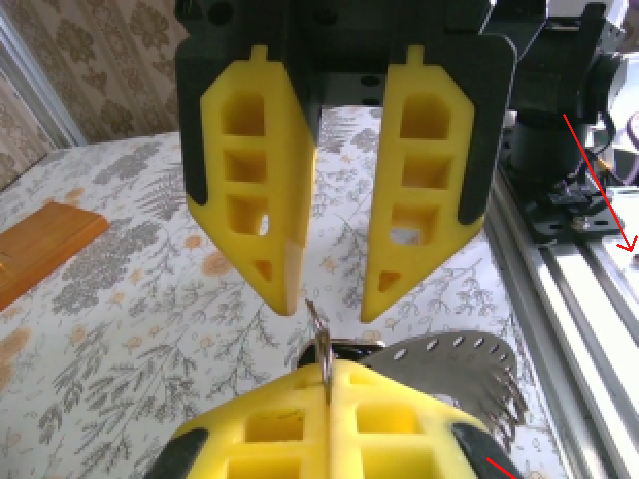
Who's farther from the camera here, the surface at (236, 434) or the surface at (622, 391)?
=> The surface at (622, 391)
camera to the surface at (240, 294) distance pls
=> ~34.9 centimeters
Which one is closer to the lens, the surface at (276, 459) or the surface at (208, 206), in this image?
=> The surface at (276, 459)
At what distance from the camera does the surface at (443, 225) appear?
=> ~8.9 centimeters
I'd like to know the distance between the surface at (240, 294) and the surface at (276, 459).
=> ~29.8 centimeters
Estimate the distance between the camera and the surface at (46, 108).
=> ~70.6 centimeters
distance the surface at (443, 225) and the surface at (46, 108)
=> ~85.2 centimeters
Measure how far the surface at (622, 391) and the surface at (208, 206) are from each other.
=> ~26.6 centimeters
